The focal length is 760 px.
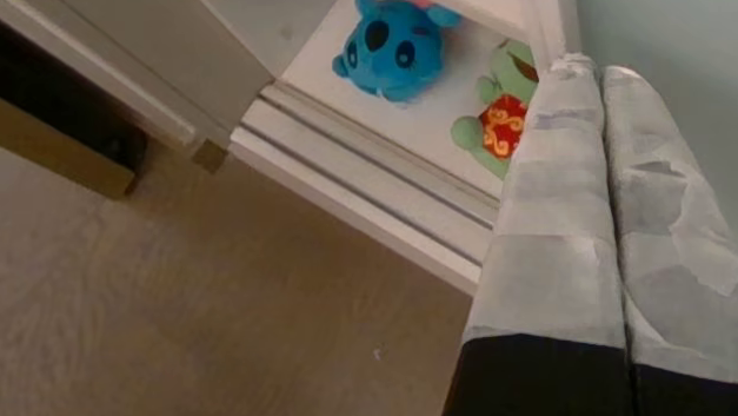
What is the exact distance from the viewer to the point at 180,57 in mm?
901

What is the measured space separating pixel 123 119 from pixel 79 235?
168 millimetres

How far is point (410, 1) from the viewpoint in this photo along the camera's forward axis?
0.911 m

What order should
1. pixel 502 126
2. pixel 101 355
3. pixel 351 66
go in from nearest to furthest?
pixel 502 126 < pixel 351 66 < pixel 101 355

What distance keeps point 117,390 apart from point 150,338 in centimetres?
7.1

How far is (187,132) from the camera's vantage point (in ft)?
3.416

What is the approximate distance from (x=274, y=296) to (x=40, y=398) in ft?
1.049

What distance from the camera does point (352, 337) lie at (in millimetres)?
980

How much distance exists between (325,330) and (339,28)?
0.391 metres

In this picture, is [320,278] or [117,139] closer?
[320,278]

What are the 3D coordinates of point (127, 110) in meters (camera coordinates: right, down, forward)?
(-0.313, -0.133, 1.079)

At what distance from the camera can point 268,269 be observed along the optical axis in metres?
1.043

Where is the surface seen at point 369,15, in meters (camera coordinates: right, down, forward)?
(0.001, -0.233, 0.921)

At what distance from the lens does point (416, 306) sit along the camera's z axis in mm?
966

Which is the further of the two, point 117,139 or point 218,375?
point 117,139

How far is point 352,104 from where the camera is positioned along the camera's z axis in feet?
3.220

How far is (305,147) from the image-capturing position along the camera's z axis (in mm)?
995

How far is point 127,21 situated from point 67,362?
0.485m

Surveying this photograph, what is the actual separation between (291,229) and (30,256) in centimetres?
37.3

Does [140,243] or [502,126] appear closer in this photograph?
[502,126]

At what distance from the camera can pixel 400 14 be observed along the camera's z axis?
89.7cm

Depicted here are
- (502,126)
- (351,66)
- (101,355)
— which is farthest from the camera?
(101,355)

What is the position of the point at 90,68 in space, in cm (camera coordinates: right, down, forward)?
(-29.1, -15.1, 86.8)
